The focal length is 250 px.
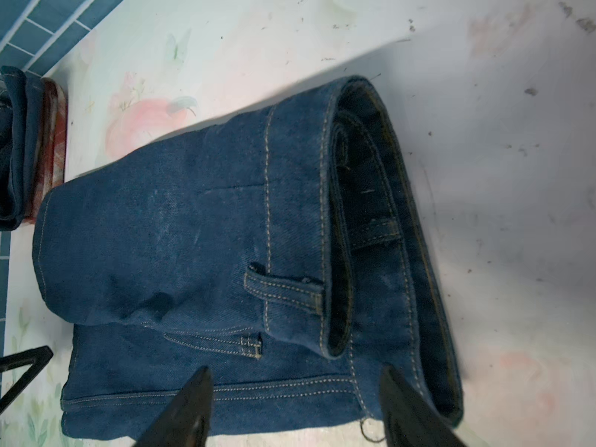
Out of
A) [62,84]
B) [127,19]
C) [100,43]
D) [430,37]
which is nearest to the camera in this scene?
[430,37]

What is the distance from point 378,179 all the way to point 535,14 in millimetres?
108

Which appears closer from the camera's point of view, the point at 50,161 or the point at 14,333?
the point at 50,161

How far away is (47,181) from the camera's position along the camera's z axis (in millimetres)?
381

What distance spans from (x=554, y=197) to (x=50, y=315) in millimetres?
601

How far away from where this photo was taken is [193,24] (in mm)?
271

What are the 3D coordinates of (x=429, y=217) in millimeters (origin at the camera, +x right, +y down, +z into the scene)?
(77, -3, 150)

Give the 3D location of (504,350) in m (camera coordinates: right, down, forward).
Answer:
(0.105, 0.061, 0.128)

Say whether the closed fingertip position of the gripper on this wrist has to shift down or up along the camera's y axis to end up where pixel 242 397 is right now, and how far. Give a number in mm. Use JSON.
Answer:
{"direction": "down", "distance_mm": 68}

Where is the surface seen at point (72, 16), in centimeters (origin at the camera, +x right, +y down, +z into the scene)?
(-36.4, -31.1, 41.0)

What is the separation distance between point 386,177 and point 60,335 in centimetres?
49.6

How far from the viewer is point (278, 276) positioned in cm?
13.1

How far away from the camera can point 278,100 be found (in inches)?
8.26

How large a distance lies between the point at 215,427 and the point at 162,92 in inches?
12.48

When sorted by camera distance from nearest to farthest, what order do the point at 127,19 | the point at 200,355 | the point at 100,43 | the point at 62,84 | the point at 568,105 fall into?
the point at 568,105
the point at 200,355
the point at 127,19
the point at 100,43
the point at 62,84

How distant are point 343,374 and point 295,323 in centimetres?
5.5

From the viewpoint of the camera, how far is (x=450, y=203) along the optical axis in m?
0.146

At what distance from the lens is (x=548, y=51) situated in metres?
0.134

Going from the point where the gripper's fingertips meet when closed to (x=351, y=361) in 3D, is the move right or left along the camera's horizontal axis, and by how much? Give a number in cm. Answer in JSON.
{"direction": "right", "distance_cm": 3.4}

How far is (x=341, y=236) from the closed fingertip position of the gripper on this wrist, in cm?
7.2

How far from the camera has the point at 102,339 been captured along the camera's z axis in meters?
0.282

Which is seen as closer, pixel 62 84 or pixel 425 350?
pixel 425 350

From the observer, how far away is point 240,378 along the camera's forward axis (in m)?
0.186

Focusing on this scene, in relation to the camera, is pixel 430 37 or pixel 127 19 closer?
pixel 430 37

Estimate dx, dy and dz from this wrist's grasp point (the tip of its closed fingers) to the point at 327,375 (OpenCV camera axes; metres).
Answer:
(0.022, 0.036, 0.065)

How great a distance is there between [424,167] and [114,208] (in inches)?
11.28

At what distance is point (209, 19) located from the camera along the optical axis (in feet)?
0.849
